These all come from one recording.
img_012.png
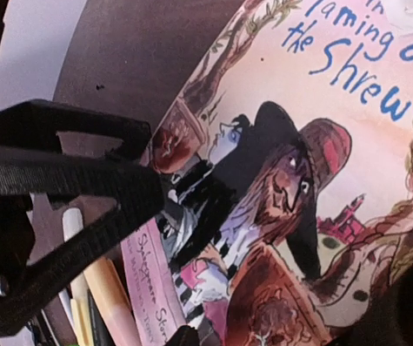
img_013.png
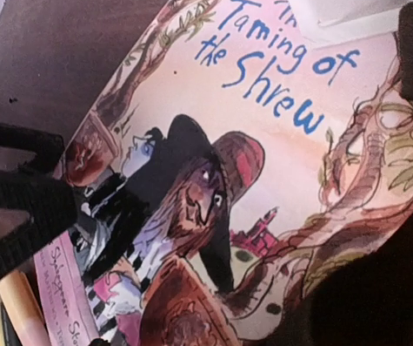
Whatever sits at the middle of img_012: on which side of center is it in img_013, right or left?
left
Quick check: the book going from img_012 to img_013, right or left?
left
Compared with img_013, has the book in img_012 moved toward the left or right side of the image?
right
